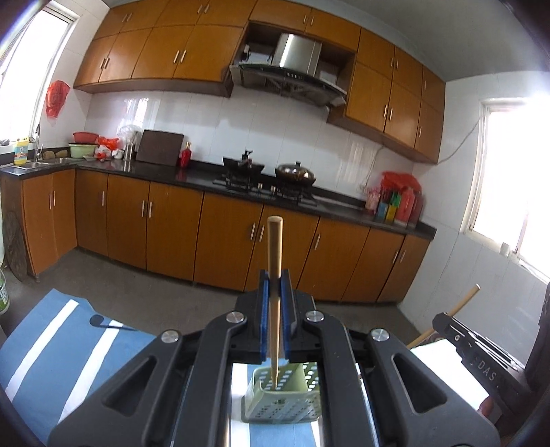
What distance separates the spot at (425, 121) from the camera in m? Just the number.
1.43

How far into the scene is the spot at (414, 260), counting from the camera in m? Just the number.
1.60

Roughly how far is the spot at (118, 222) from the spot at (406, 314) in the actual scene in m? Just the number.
2.63

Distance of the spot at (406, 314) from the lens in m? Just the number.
1.65

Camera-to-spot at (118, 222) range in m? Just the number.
1.23

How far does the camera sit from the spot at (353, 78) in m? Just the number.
1.29

